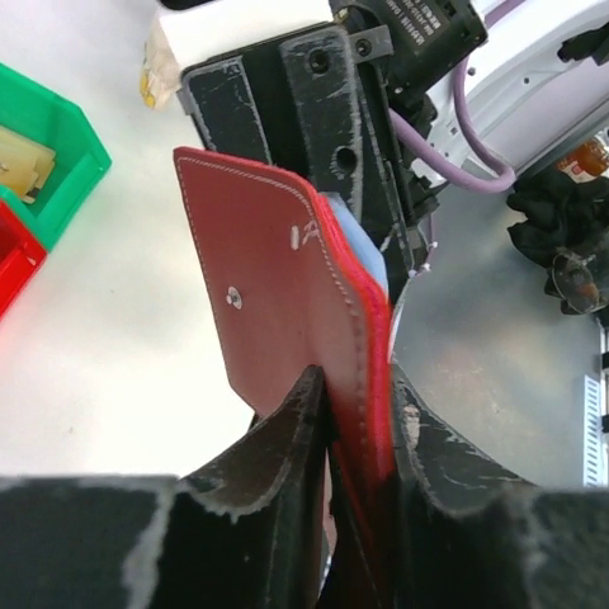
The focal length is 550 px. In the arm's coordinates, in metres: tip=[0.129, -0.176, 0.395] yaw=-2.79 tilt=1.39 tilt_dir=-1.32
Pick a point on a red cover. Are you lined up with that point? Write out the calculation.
Red cover: at (298, 301)
Where the gripper would land if it went straight down: (129, 521)
Error right in the image ≈ -0.023 m (measured in the arm's xy plane; from this camera angle, the point appears right of the landing spot)
Error up in the image ≈ 0.010 m
Image right, in the arm's axes = (cos(yaw), sin(yaw)) = (cos(-2.79), sin(-2.79)) = (-0.939, -0.344)
Image up, in the arm's axes = (-sin(yaw), cos(yaw)) = (0.344, -0.939)
Move = error right · image right + error up · image up = -0.023 · (-0.939, -0.344) + 0.010 · (0.344, -0.939) = (0.025, -0.001) m
New position = tip + move = (0.129, -0.176) + (0.025, -0.001) = (0.154, -0.177) m
Length of the move = √(0.025² + (-0.001)²) = 0.025 m
Lined up (within 0.02 m)? 0.025 ≥ 0.02, so no
